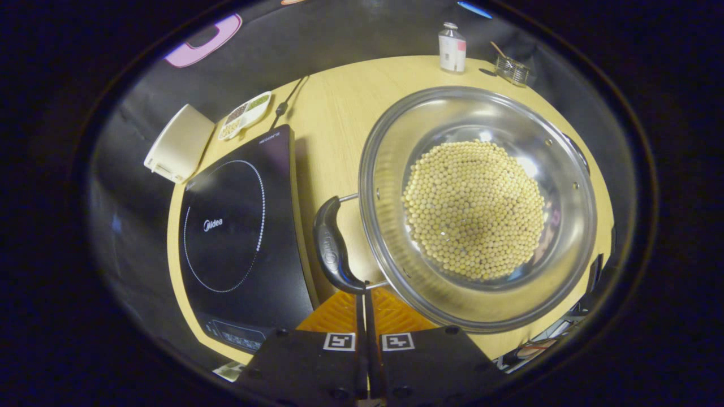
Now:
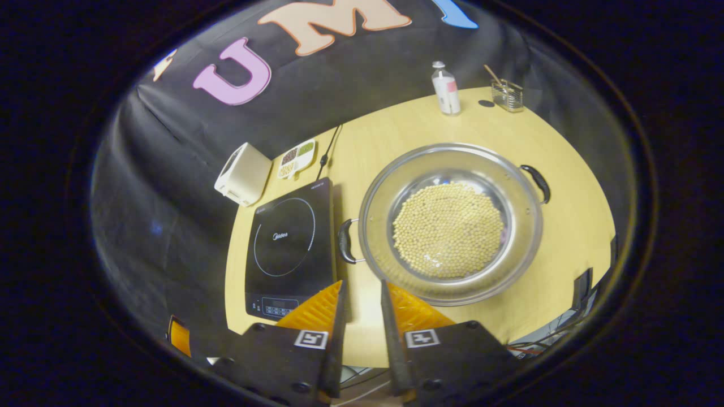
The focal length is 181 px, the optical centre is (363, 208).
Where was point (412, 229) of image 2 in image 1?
[435, 208]
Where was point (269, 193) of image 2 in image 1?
[207, 161]
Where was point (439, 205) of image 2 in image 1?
[468, 170]
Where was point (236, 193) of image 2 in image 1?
[167, 166]
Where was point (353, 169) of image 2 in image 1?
[325, 121]
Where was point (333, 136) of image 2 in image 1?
[297, 85]
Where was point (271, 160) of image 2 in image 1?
[215, 123]
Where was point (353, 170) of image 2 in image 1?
[325, 122]
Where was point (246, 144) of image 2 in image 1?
[186, 106]
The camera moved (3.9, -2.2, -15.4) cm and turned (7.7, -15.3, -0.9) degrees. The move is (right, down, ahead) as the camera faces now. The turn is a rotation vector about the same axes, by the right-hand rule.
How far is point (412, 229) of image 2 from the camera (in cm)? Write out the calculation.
In image 1: (435, 208)
Lens distortion: small
Corrected for the turn = (435, 208) rotated by (-7.7, 15.3, 0.9) degrees = (500, 236)
Shift in x = 500 - 412 = 88 px
Pixels from centre = 500 - 363 = 137 px
Depth = (focal length * move right - pixels from centre * move ahead) / shift = (181 * 3.9 - 137 * (-15.4)) / 88 = (705.9 - (-2109.8)) / 88 = 2815.7 / 88 = 32.0 cm
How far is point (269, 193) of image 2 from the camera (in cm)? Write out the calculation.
In image 1: (207, 161)
Lens distortion: too large to triangulate
Depth: about 57.9 cm
